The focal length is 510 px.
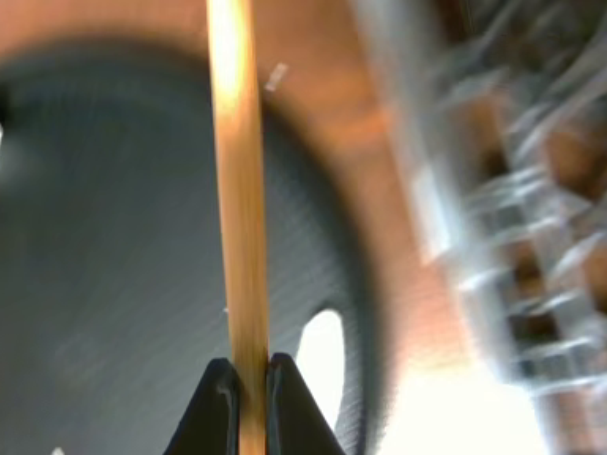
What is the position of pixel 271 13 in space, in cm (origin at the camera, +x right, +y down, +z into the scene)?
(-1.7, -11.3, 26.4)

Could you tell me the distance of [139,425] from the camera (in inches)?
11.23

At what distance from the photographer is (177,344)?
27.8 centimetres

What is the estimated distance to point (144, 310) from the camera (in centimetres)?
28.2

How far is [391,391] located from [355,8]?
0.191 meters

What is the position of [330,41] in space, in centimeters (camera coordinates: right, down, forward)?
(1.3, -9.4, 25.9)

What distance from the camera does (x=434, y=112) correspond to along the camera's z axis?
23.8 cm

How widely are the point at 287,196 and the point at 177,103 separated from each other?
80mm

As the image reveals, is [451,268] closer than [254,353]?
No

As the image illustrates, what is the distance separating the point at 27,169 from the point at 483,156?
10.03 inches

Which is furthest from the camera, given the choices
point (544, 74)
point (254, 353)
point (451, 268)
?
point (451, 268)

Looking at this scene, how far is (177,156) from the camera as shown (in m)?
0.273

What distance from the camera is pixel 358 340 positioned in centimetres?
25.5

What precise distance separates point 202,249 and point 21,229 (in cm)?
12.2

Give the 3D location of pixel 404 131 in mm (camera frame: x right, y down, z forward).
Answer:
(48, -47, 252)

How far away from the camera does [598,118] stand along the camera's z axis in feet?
0.742

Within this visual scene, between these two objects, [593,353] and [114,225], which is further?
[114,225]

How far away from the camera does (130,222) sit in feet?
0.924

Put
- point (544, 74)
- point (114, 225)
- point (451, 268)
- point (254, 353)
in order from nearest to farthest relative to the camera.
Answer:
point (254, 353), point (544, 74), point (451, 268), point (114, 225)

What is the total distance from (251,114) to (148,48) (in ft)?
0.766

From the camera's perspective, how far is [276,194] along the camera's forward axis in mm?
261

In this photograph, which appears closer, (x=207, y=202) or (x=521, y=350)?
(x=521, y=350)
